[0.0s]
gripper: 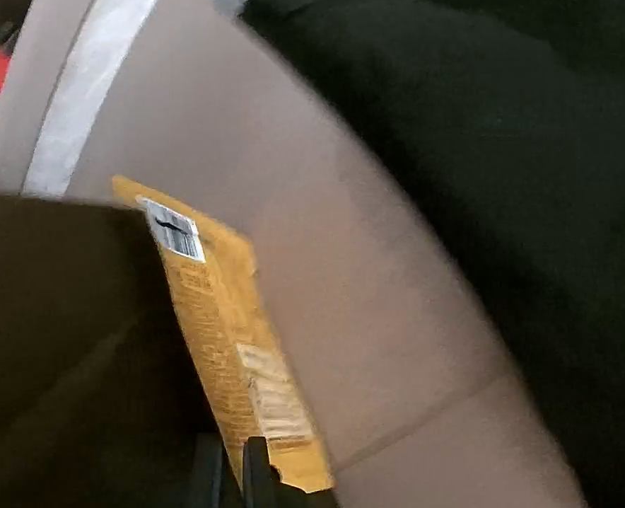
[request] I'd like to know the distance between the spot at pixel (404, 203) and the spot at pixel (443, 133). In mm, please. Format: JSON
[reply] {"result_mm": 39}
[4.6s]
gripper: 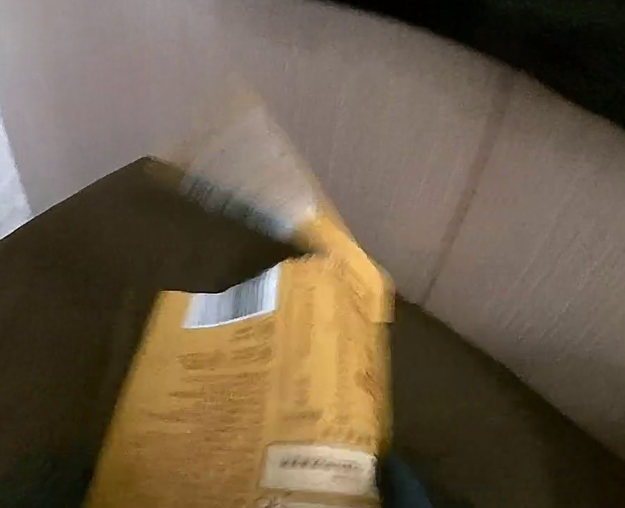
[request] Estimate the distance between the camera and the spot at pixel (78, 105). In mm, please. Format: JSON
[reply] {"result_mm": 268}
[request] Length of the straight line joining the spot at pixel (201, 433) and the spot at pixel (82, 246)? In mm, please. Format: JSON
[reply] {"result_mm": 99}
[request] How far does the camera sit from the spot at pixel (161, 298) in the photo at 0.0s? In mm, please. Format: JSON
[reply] {"result_mm": 189}
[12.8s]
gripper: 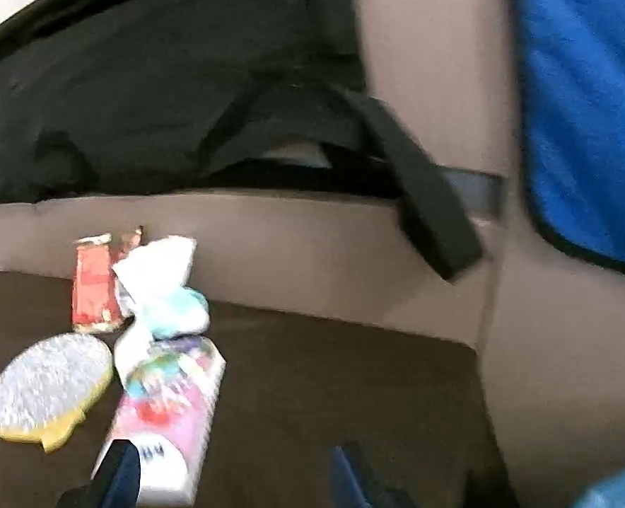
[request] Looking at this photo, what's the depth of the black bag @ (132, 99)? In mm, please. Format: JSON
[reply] {"result_mm": 276}
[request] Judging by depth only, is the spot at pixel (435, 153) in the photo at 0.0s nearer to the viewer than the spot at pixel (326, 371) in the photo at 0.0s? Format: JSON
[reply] {"result": true}
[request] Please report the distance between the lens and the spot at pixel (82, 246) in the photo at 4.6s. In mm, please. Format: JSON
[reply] {"result_mm": 163}
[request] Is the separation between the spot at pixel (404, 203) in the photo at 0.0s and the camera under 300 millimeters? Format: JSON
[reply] {"result": true}
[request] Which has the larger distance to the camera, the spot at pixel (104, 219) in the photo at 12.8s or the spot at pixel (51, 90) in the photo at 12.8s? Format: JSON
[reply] {"result": "spot at pixel (104, 219) in the photo at 12.8s"}
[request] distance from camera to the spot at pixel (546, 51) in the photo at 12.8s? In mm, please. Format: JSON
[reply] {"result_mm": 173}
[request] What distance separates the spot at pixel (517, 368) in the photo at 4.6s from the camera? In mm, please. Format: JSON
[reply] {"result_mm": 149}
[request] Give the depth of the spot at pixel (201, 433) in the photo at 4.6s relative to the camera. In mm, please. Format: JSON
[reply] {"result_mm": 109}
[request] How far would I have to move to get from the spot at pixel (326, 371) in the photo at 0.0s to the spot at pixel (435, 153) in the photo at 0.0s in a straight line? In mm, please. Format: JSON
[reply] {"result_mm": 108}
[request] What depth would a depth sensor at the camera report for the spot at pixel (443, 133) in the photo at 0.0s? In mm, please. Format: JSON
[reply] {"result_mm": 155}
